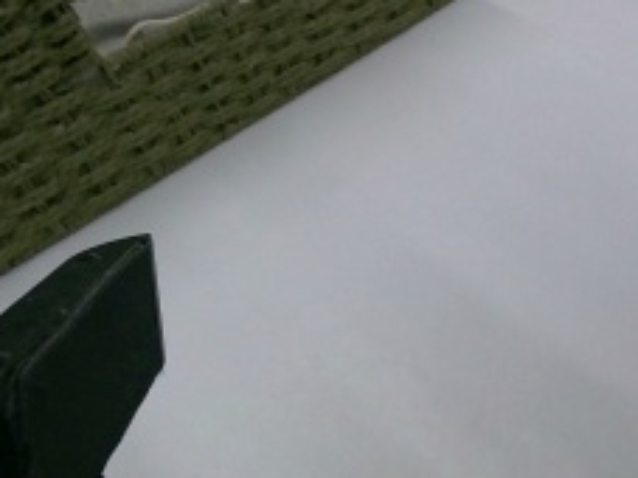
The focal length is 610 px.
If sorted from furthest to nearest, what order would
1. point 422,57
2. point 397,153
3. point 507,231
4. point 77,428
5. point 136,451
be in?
point 422,57, point 397,153, point 507,231, point 136,451, point 77,428

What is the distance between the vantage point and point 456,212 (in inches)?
10.86

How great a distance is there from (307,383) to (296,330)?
2.5 cm

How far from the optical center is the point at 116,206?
1.054 ft

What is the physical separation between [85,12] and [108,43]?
0.053 m

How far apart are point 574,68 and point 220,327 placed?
0.231 m

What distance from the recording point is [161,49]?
11.26 inches

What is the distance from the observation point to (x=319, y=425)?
0.740 feet

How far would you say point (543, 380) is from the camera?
8.61 inches

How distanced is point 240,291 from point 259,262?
16 mm

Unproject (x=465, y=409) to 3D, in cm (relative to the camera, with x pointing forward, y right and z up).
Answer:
(21.8, 5.3, -6.1)

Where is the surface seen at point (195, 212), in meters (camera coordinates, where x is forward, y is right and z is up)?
(0.308, -0.061, 0.013)

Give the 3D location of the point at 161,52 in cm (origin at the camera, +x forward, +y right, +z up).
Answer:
(28.6, -7.3, 8.7)

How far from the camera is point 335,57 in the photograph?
34.7cm

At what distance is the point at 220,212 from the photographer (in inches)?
12.00

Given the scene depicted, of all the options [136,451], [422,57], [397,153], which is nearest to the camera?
[136,451]

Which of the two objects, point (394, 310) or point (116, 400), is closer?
point (116, 400)

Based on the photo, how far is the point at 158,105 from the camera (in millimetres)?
301

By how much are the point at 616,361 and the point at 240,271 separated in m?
0.159

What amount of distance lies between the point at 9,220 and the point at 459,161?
0.696 feet

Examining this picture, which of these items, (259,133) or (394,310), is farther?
(259,133)

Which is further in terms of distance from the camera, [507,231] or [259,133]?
[259,133]

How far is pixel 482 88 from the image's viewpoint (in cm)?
32.7
